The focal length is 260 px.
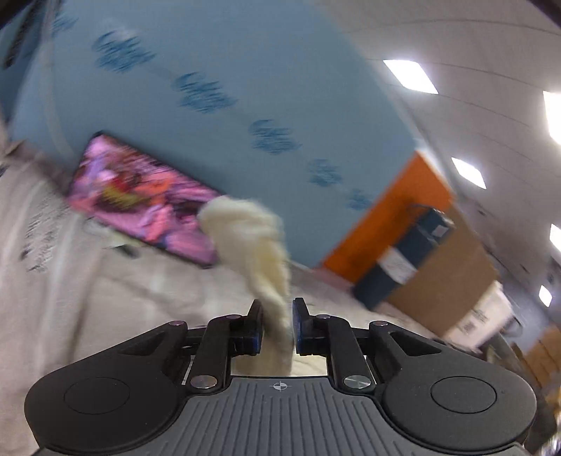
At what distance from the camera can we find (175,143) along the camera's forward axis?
212mm

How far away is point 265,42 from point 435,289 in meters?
0.648

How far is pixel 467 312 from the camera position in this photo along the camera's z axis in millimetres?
659

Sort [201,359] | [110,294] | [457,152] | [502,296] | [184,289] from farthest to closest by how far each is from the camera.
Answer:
[457,152], [502,296], [184,289], [110,294], [201,359]

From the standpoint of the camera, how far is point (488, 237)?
4.437 m

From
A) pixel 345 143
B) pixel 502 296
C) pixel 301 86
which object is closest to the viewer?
pixel 301 86

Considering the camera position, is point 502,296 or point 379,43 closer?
point 502,296

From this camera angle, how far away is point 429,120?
3.469 meters

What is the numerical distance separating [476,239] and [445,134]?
4001 mm

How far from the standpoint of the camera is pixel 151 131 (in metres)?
0.196

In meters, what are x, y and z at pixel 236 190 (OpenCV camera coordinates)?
(-0.048, -0.052, 0.269)

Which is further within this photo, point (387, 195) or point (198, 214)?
point (387, 195)

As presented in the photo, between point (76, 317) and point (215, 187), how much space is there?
0.599ft

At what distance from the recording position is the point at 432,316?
0.639 meters

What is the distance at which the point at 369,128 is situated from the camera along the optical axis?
0.946 feet

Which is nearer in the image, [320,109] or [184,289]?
[184,289]

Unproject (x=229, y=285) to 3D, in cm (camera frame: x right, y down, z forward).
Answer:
(-4.9, 4.2, 23.9)

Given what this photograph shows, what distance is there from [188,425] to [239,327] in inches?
2.41

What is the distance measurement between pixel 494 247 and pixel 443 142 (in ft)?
8.955

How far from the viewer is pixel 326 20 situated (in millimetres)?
186

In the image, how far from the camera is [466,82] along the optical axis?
1.896 meters

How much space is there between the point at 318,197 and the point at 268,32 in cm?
20.4

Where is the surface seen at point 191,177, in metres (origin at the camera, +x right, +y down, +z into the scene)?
(-0.081, -0.057, 0.221)
